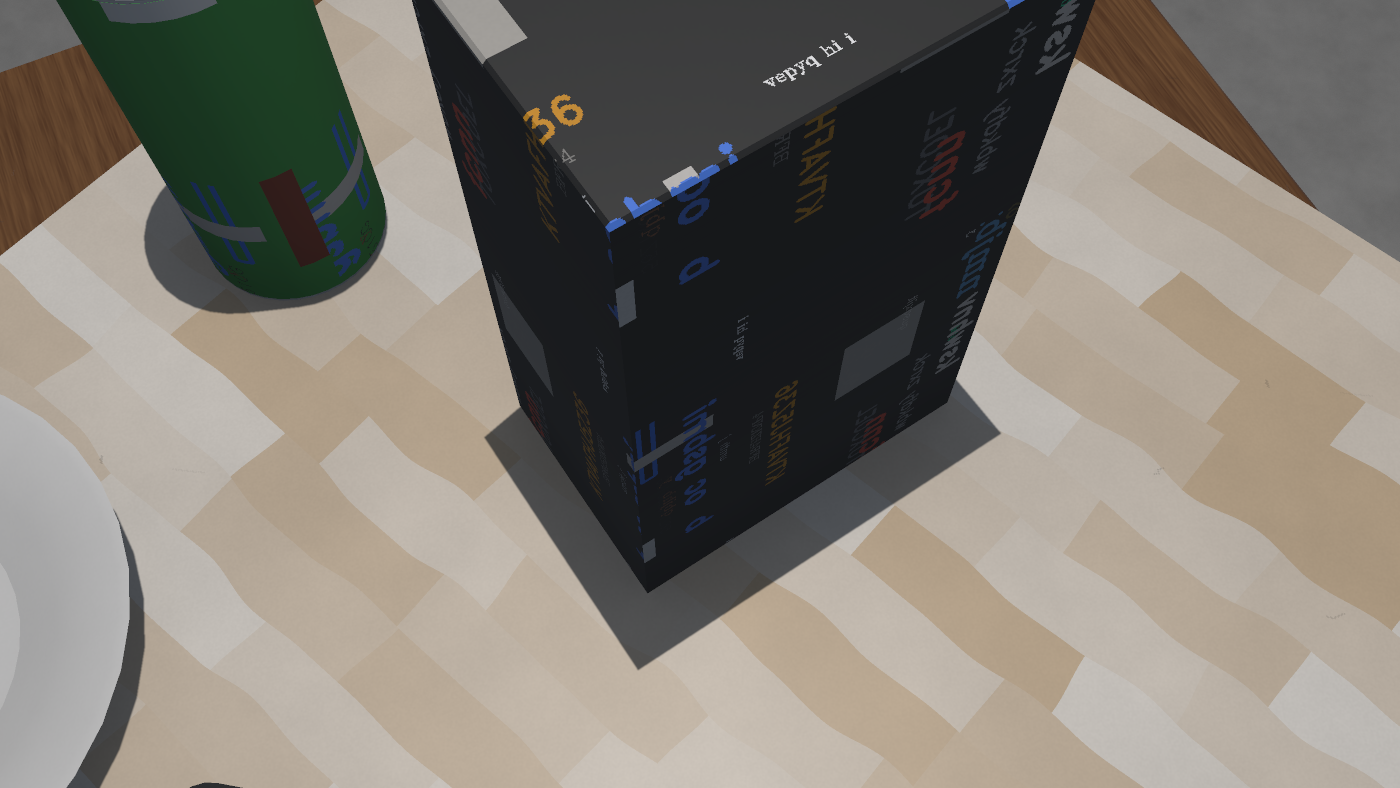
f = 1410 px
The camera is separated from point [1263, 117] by 1.286 m.
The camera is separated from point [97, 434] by 0.393 m.
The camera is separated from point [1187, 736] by 0.357 m.
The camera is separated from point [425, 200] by 0.427 m.
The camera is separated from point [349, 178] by 0.382 m.
